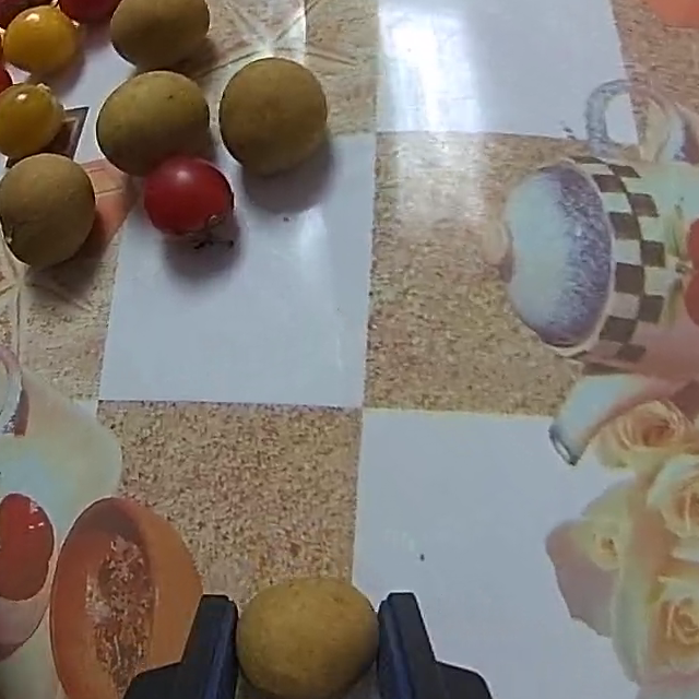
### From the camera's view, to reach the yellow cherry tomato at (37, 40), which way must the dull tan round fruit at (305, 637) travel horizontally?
left

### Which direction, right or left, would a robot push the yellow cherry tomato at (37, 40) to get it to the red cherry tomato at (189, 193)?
right

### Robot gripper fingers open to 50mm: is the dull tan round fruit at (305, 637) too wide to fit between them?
no

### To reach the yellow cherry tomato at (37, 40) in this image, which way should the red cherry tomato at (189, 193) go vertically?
up

